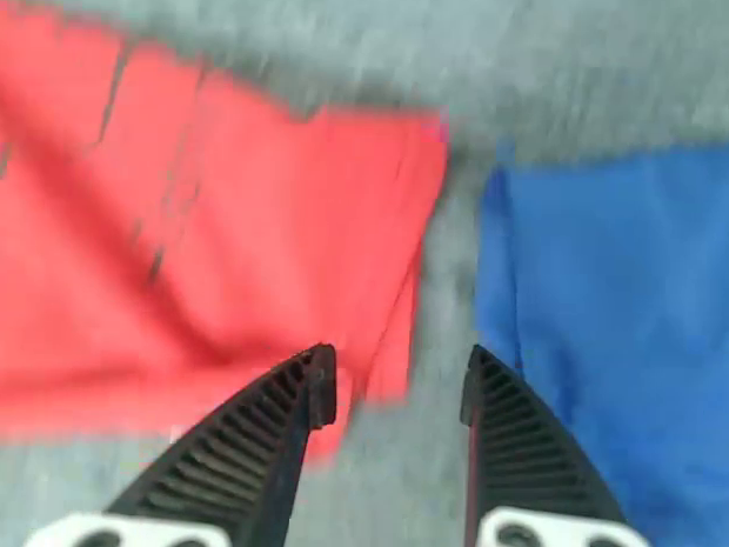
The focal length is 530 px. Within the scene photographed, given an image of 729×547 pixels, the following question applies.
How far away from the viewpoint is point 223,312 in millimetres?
209

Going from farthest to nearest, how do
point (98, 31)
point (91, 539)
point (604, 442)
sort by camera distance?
point (604, 442)
point (98, 31)
point (91, 539)

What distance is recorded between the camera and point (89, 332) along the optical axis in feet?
0.689

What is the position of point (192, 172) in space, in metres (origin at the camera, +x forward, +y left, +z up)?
(0.194, 0.062, 0.037)

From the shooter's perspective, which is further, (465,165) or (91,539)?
(465,165)

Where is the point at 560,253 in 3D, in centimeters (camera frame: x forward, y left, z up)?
(17.9, -6.7, 0.7)

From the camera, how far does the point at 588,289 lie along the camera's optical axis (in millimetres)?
183

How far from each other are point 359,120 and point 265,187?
42 millimetres

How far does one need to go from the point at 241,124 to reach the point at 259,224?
36 mm

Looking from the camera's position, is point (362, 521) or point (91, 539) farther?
point (362, 521)

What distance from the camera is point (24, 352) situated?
21.1 centimetres

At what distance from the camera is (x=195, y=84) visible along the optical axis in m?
0.186

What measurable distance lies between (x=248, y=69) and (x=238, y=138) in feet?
0.077

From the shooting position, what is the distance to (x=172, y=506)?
0.081 m

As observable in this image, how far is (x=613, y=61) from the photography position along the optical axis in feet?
0.611

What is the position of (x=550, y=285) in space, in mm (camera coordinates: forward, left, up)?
(183, -65, -4)

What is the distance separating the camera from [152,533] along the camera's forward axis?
74 millimetres

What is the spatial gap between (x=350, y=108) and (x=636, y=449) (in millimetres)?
173

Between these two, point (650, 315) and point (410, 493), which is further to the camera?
point (410, 493)

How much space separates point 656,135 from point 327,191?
12.3 cm

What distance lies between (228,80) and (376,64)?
0.052 meters

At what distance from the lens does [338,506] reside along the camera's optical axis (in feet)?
0.763

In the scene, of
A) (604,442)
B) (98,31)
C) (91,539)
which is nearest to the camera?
(91,539)
